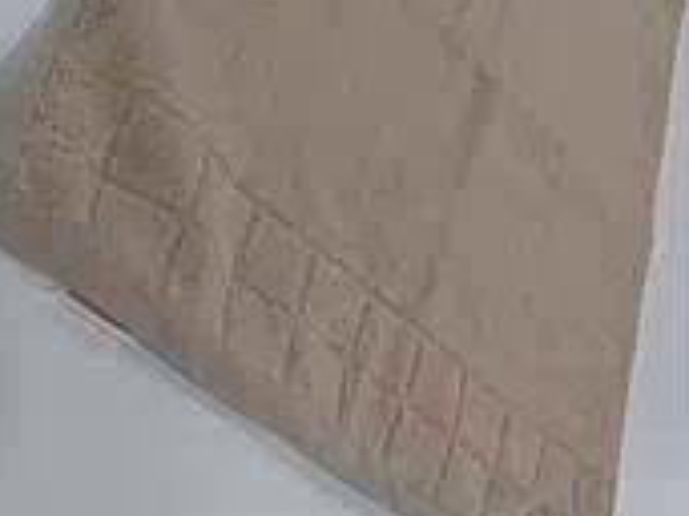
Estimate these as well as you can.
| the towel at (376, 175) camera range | 14 in. |
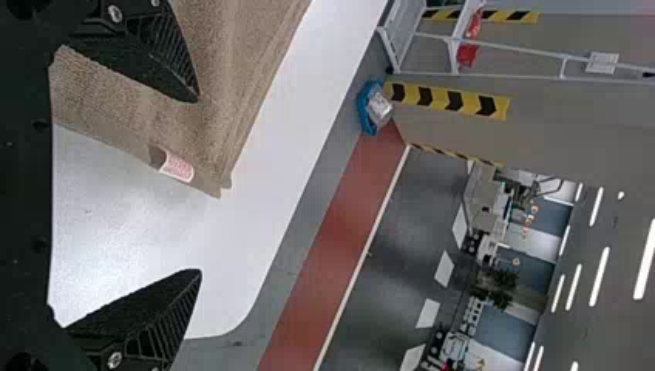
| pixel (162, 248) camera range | 11 in. |
